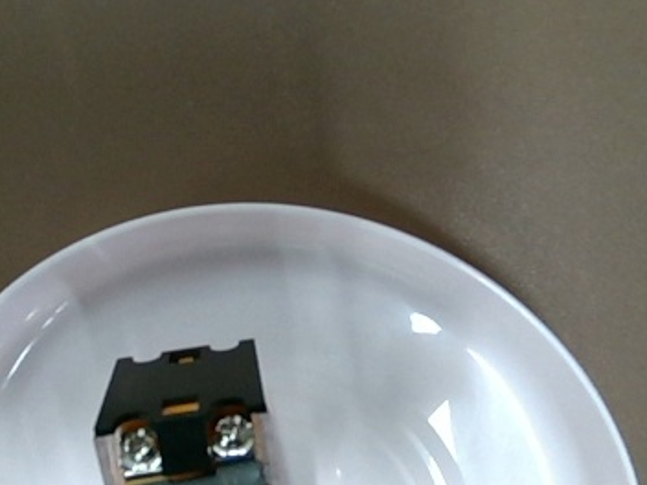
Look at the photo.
viewer distance to the pink plate located at column 488, row 419 ... 17.4 centimetres
the orange switch located at column 190, row 452 depth from viewpoint ... 11.4 centimetres
the spot at column 232, row 210 depth from viewpoint ... 15.8 centimetres
the spot at column 572, row 10 depth ... 16.9 centimetres
